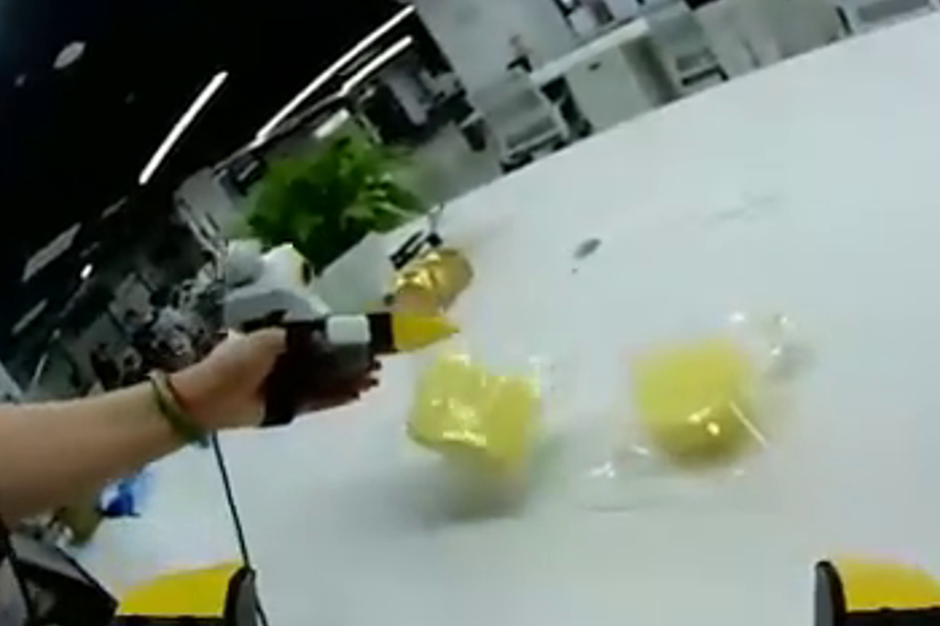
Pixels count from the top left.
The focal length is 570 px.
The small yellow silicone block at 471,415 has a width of 10 centimeters.
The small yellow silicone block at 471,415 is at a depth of 44 centimeters.
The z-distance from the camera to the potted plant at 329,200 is 88 centimeters.
